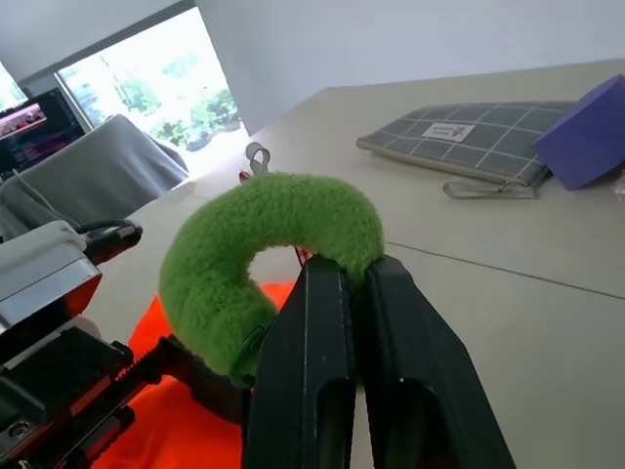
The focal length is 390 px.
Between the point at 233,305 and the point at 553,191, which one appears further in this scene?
the point at 553,191

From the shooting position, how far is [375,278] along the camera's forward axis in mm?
78

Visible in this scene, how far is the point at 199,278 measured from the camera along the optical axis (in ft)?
0.297

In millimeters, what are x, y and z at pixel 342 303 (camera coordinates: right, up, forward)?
(6, -13, 70)

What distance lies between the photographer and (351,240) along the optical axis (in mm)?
83

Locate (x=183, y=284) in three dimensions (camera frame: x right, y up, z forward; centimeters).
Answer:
(-2.9, -1.2, 9.0)

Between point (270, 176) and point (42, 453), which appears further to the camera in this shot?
point (42, 453)

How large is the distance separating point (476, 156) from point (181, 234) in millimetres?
325

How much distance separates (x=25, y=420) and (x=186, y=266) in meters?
0.095

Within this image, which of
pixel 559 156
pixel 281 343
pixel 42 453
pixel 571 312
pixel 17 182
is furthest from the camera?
pixel 17 182

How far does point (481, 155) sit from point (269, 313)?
32.0 cm

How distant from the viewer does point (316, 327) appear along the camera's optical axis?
0.064 metres

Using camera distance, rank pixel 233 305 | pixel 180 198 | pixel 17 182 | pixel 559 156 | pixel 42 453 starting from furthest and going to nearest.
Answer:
1. pixel 17 182
2. pixel 180 198
3. pixel 559 156
4. pixel 42 453
5. pixel 233 305

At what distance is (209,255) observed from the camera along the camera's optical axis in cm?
9.1

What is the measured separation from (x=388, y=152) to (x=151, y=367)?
336mm

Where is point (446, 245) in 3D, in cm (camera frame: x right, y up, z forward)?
(10.7, -0.9, 29.8)

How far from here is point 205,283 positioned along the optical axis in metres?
0.090

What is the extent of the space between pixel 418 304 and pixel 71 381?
0.134 metres

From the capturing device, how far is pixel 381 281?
76 mm

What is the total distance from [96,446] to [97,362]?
44 mm

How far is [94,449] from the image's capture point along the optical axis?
6.36 inches

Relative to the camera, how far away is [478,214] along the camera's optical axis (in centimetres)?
31.4

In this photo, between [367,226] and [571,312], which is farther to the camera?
[571,312]
